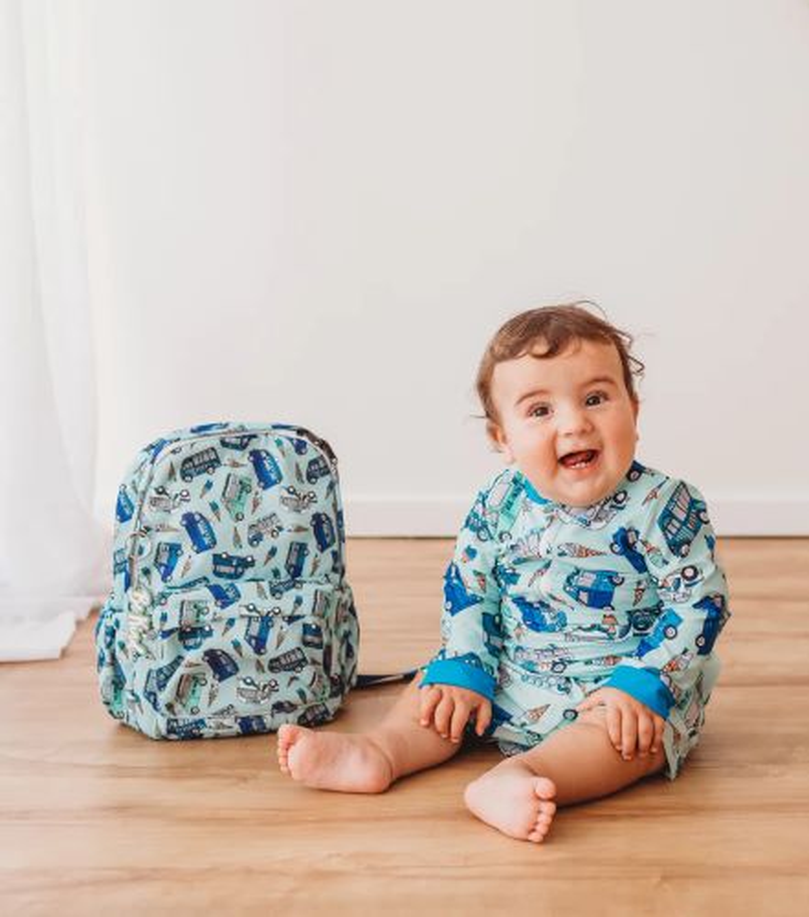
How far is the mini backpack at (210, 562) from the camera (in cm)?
149.9
